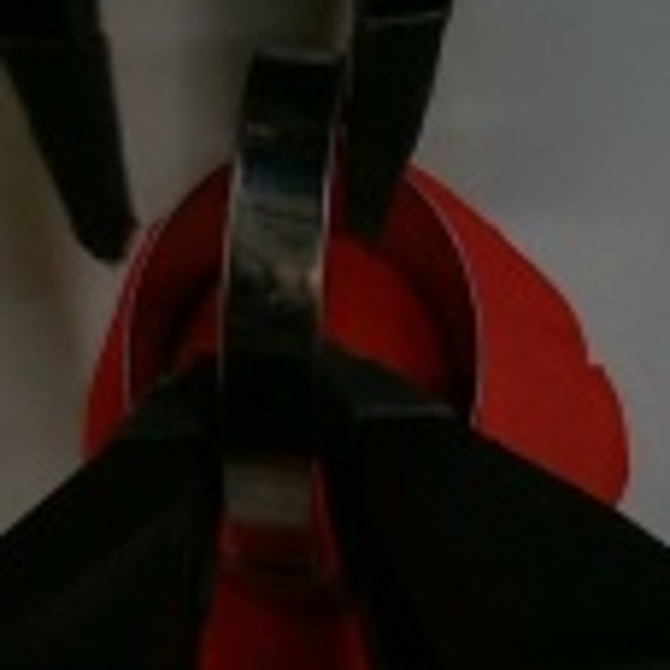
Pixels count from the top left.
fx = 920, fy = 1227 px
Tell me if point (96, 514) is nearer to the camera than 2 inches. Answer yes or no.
no
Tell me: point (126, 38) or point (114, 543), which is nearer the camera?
point (114, 543)
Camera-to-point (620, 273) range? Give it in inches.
approx. 6.7 inches
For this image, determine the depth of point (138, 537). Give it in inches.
approx. 3.7 inches
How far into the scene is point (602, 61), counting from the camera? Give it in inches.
approx. 7.2 inches
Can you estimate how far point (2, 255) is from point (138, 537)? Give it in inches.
approx. 3.8 inches
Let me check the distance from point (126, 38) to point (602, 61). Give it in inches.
approx. 3.7 inches
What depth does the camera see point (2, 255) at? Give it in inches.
approx. 6.9 inches
